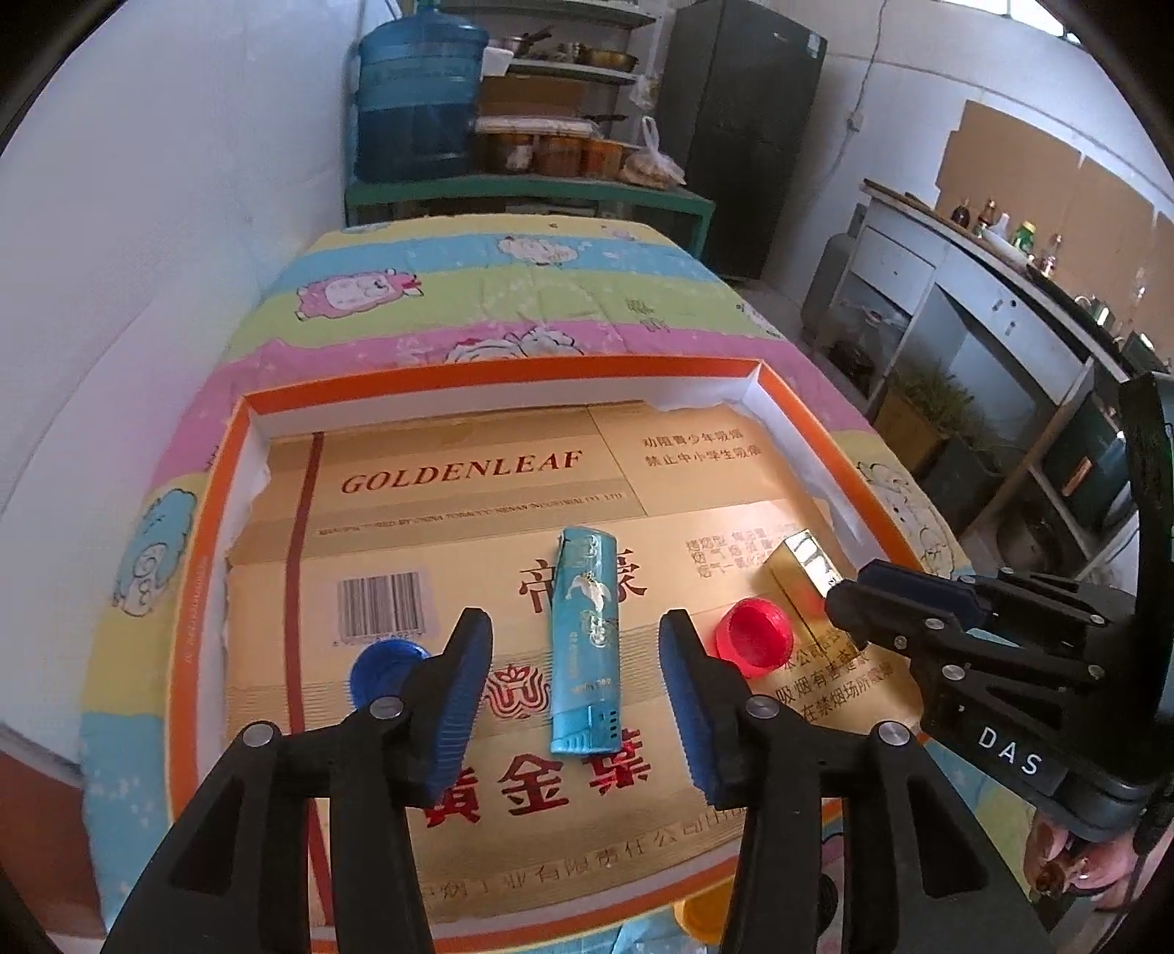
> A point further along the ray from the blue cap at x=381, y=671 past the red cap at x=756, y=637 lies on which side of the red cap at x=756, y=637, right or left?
right
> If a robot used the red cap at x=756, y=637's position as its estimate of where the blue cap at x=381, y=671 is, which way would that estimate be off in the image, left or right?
right
